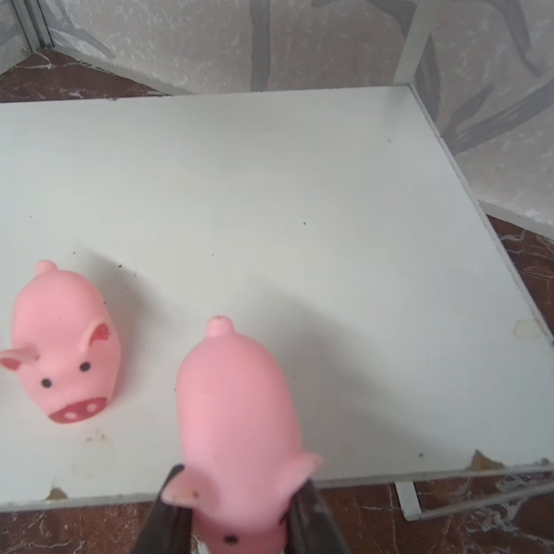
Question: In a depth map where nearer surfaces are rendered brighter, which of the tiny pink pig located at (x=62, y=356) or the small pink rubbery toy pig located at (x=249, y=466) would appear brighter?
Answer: The small pink rubbery toy pig

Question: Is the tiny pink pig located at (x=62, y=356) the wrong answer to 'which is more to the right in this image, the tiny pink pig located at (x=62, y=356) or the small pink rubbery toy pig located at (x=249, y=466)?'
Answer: Yes

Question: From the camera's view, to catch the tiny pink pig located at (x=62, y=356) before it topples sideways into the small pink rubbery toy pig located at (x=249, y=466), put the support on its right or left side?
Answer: Right

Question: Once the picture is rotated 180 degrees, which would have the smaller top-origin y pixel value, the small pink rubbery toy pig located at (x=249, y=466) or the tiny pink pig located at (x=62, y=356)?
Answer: The small pink rubbery toy pig

